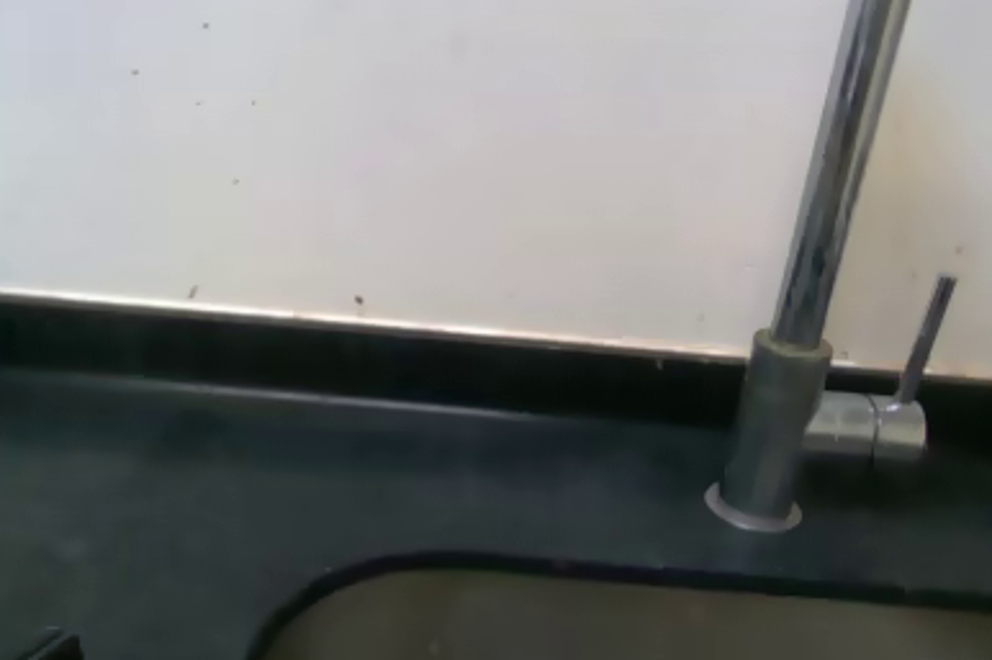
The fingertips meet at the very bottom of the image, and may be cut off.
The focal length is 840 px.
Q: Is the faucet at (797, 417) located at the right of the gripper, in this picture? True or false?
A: True
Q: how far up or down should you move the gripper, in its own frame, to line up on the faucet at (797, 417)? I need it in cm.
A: Down 12.4 centimeters
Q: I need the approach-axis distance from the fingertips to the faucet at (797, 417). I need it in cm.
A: Approximately 27.8 centimeters
